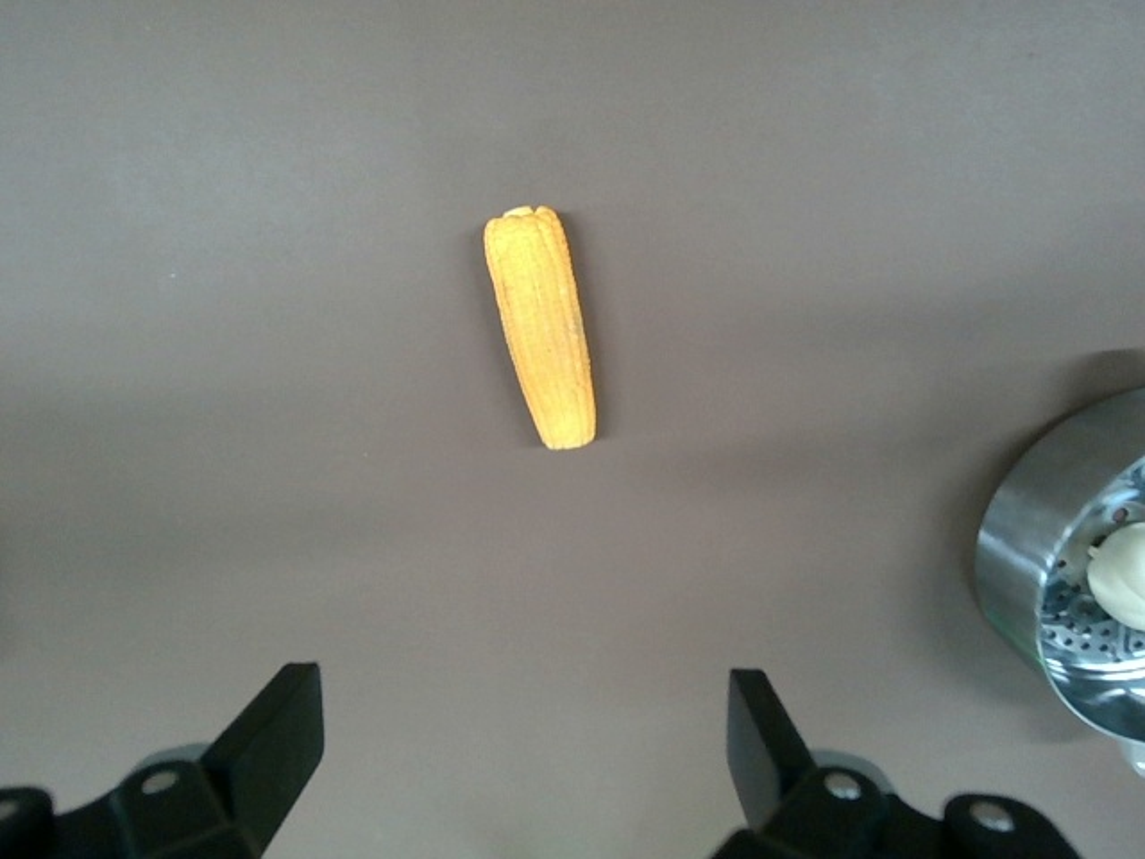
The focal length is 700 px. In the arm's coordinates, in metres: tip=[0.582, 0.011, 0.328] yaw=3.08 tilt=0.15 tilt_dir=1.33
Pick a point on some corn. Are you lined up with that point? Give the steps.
Corn: pixel (541, 351)
Going straight down, the gripper lands at: (567, 406)
Offset right in the picture ≈ -0.016 m
Offset up in the picture ≈ 0.036 m
Picture right, in the arm's axes = (cos(yaw), sin(yaw)) = (cos(3.08), sin(3.08)) = (-0.998, 0.062)
Picture up, in the arm's axes = (-sin(yaw), cos(yaw)) = (-0.062, -0.998)
Move = offset right * picture right + offset up * picture up = -0.016 * (-0.998, 0.062) + 0.036 * (-0.062, -0.998) = (0.014, -0.037) m
Target = tip + move = (0.582, 0.011) + (0.014, -0.037) = (0.596, -0.026) m
Length of the move = sqrt(0.014^2 + (-0.037)^2) = 0.040 m
Lined up (within 0.02 m)? 0.040 >= 0.02, so no
